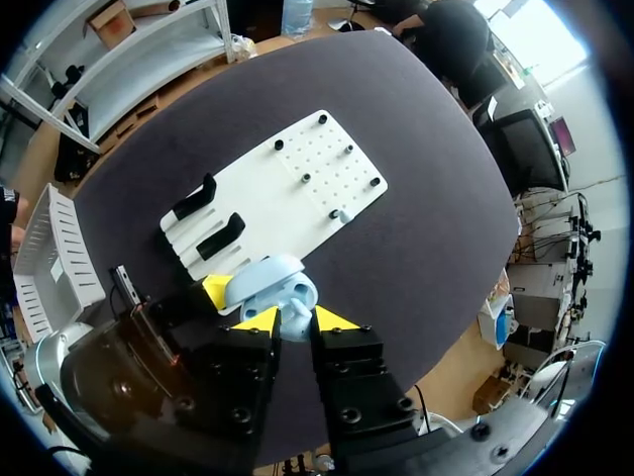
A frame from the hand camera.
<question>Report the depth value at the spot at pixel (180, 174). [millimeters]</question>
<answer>The spot at pixel (180, 174) is at a depth of 250 mm.</answer>
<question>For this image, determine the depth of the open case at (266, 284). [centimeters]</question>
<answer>The open case at (266, 284) has a depth from the camera of 10.6 cm.</answer>
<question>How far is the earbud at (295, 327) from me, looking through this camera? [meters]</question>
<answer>Measured from the camera, the earbud at (295, 327) is 0.103 m away.</answer>
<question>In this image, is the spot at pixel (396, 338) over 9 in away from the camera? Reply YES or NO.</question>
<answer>YES.</answer>
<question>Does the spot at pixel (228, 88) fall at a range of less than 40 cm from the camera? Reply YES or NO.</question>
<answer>YES.</answer>
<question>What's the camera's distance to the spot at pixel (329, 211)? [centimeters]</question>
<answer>The spot at pixel (329, 211) sits 28.2 cm from the camera.</answer>
